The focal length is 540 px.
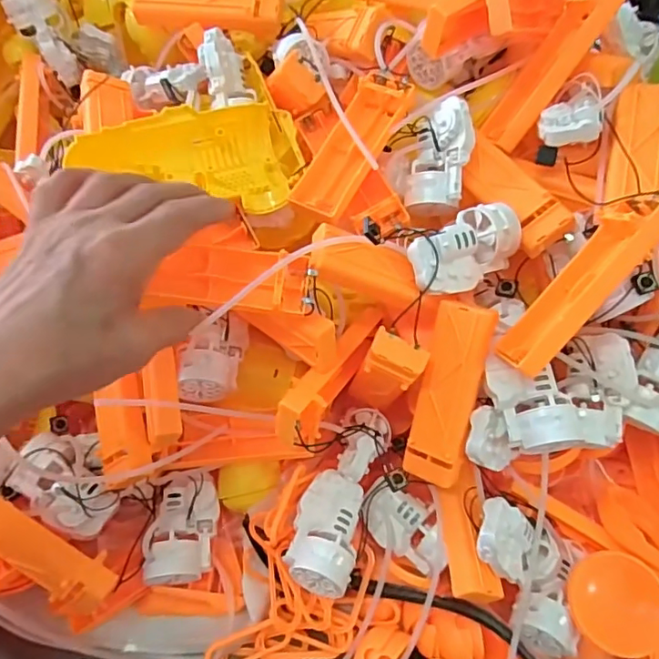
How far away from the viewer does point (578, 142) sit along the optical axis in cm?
33.6

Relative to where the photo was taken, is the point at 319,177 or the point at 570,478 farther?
the point at 570,478

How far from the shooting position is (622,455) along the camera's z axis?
1.315ft

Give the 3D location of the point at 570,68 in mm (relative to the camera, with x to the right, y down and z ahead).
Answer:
(150, -163, 337)

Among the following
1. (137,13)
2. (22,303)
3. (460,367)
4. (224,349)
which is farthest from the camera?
(137,13)

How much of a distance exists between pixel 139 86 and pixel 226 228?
15.9 cm

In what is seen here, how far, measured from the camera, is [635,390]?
0.317 metres

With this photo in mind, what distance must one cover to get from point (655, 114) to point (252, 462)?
331 mm

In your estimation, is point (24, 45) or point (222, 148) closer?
point (222, 148)

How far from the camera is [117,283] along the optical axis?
22.4 cm

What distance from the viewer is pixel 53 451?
34.5 cm

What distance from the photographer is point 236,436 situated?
358 millimetres

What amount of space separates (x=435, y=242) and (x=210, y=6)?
0.255 metres

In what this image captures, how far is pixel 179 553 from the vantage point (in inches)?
13.22

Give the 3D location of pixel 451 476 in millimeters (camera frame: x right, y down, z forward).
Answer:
(73, 88, 324)

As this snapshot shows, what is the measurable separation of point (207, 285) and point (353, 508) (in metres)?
0.168

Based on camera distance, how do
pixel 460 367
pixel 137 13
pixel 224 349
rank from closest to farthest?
pixel 460 367 < pixel 224 349 < pixel 137 13

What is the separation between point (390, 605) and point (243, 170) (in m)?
0.300

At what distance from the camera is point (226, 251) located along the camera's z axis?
1.005 ft

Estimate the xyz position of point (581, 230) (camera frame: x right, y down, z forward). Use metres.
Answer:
(0.155, -0.061, 0.331)

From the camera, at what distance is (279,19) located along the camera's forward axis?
1.303 ft

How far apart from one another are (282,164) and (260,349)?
134mm

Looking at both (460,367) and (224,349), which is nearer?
(460,367)
